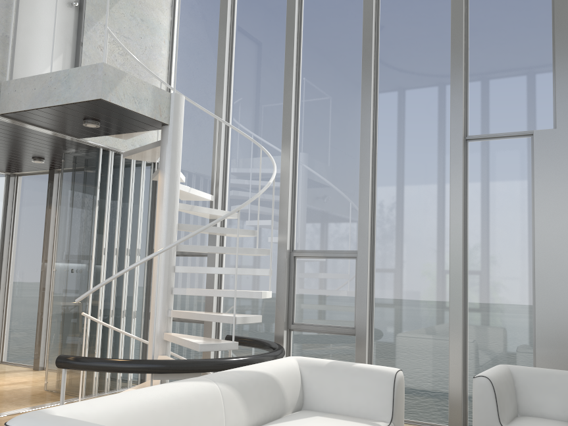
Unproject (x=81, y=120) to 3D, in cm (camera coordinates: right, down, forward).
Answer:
(-186, -85, 540)

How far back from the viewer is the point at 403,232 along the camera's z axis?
18.8 ft

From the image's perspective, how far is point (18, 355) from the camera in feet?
26.7

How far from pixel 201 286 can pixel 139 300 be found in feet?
2.62

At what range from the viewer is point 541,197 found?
5053mm

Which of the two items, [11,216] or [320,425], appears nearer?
[320,425]

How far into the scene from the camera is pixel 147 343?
6.22 metres

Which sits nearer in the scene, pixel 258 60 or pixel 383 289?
pixel 383 289

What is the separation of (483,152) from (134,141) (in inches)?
152

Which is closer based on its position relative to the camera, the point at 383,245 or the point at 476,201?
the point at 476,201

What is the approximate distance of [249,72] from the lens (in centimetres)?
684

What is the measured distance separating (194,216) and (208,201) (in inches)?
10.4

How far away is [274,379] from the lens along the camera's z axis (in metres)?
3.98

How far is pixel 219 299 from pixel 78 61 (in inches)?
117

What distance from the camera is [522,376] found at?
433cm

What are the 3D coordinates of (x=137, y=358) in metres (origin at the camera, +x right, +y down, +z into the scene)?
(-1.72, 1.72, 6.90)

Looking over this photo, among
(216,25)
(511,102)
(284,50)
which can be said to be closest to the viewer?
(511,102)

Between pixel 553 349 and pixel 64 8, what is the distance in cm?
570

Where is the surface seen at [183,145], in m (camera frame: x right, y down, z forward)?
(-1.22, -0.83, 7.17)

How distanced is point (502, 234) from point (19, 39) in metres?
4.86

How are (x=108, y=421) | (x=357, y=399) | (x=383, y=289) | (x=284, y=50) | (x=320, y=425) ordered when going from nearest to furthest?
(x=108, y=421), (x=320, y=425), (x=357, y=399), (x=383, y=289), (x=284, y=50)

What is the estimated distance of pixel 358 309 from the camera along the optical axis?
5.73 meters

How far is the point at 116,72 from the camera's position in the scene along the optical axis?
4.87 metres
